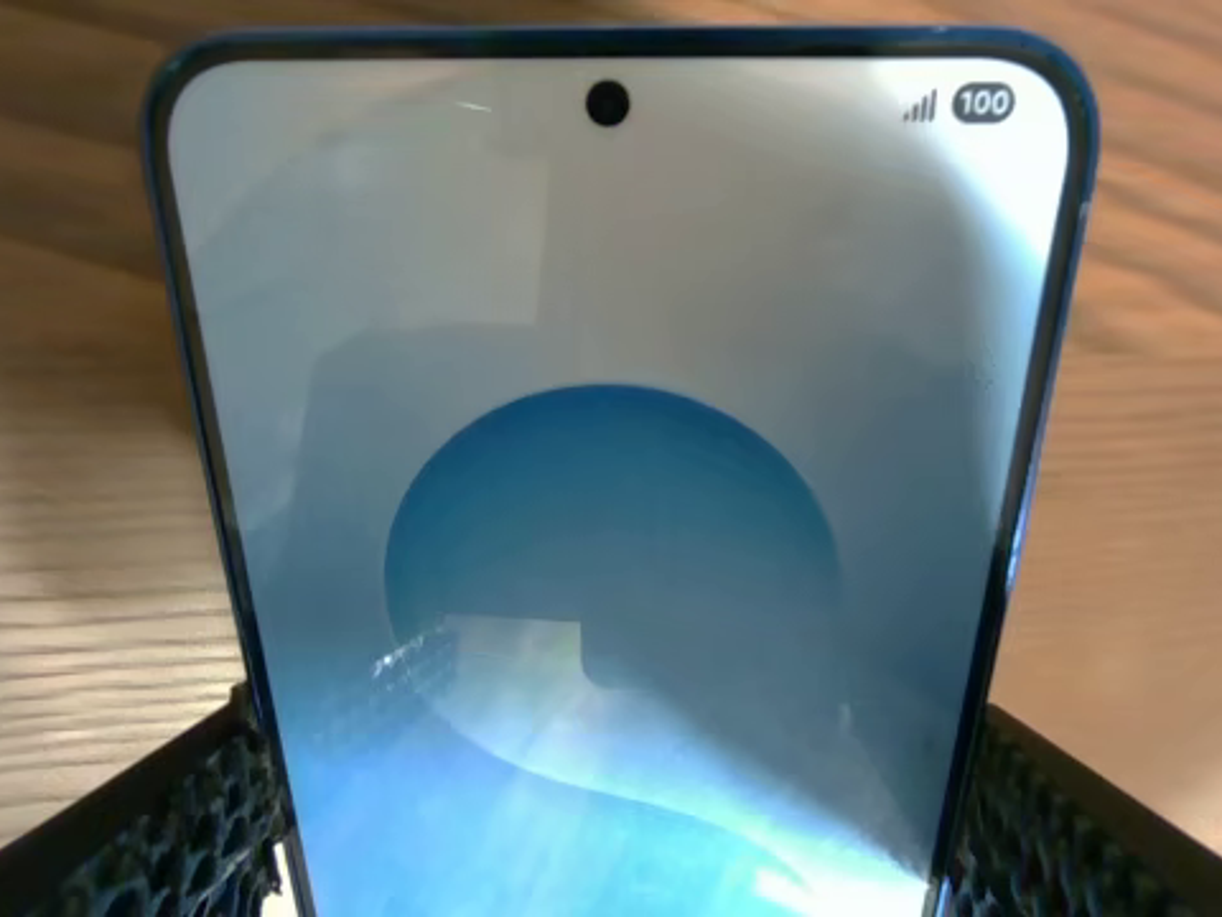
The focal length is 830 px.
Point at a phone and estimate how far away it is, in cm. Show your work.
Position in the image: (622, 281)
Edge pixels: (207, 472), (1029, 472)
Apparent span = 1029 - 207 = 822 px
Actual span ~ 7.7 cm
Depth = focal length * actual span / apparent span = 830 * 7.7 / 822 = 7.8 cm
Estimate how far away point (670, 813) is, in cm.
9.2
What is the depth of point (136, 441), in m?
0.12
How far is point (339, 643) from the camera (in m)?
0.09
